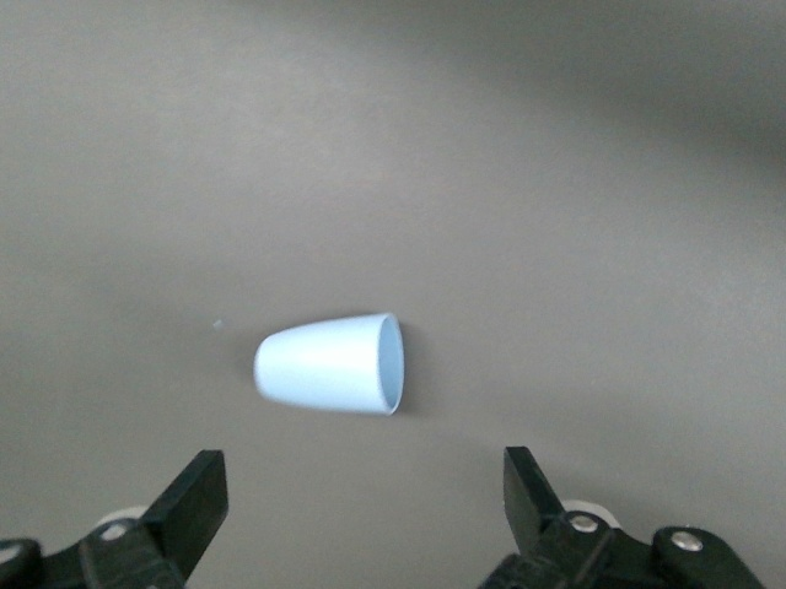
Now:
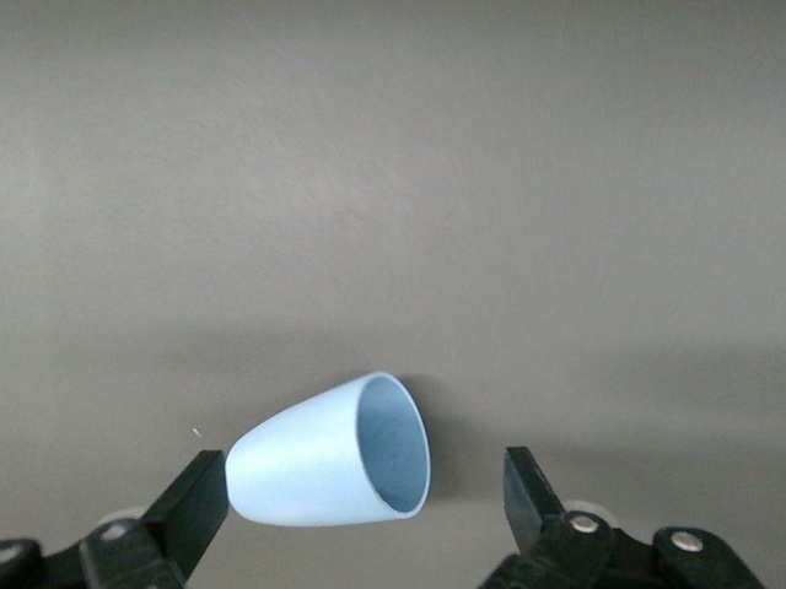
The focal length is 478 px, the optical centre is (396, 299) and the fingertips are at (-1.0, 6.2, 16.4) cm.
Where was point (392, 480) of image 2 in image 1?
[387, 389]
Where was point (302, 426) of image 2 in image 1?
[330, 340]
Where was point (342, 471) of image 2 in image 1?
[359, 376]
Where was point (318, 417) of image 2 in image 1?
[340, 335]
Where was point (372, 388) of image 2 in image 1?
[384, 324]
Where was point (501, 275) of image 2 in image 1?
[486, 271]
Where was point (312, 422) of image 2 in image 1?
[339, 339]
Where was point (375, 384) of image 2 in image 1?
[385, 322]
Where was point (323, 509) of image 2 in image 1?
[337, 399]
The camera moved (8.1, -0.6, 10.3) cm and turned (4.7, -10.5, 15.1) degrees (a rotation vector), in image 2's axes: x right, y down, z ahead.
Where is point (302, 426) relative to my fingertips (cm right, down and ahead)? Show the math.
Match in image 1: (330, 340)
Lens distortion: small
Without the rotation = (330, 340) rotated by (-4.7, 10.5, -15.1) degrees = (435, 384)
Parallax in x = 435 - 302 = 133 px
Pixels from centre = 435 - 396 = 39 px
Depth = (focal length * move right - pixels from centre * move ahead) / parallax = (478 * 8.1 - 39 * 10.3) / 133 = (3871.8 - 401.7) / 133 = 3470.1 / 133 = 26.1 cm
Right of the camera = (x - centre x) * depth / focal length = (302 - 396) * 26.1 / 478 = -5.1 cm
Down from the camera = (y - centre y) * depth / focal length = (426 - 299) * 26.1 / 478 = 6.9 cm
Offset = (right, down, depth) - fingertips = (-5.1, 6.9, 26.1) - (-1.0, 6.2, 16.4) = (-4.1, 0.7, 9.7) cm
Between the fingers? no
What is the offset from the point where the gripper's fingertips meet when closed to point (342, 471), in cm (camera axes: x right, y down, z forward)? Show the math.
Match in image 1: (359, 376)
Lens distortion: small
Without the rotation = (359, 376) rotated by (-4.7, 10.5, -15.1) degrees = (473, 413)
Parallax in x = 473 - 342 = 131 px
Pixels from centre = 473 - 396 = 77 px
Depth = (focal length * move right - pixels from centre * move ahead) / parallax = (478 * 8.1 - 77 * 10.3) / 131 = (3871.8 - 793.1) / 131 = 3078.7 / 131 = 23.5 cm
Right of the camera = (x - centre x) * depth / focal length = (342 - 396) * 23.5 / 478 = -2.7 cm
Down from the camera = (y - centre y) * depth / focal length = (471 - 299) * 23.5 / 478 = 8.5 cm
Offset = (right, down, depth) - fingertips = (-2.7, 8.5, 23.5) - (-1.0, 6.2, 16.4) = (-1.7, 2.3, 7.1) cm
Between the fingers? no
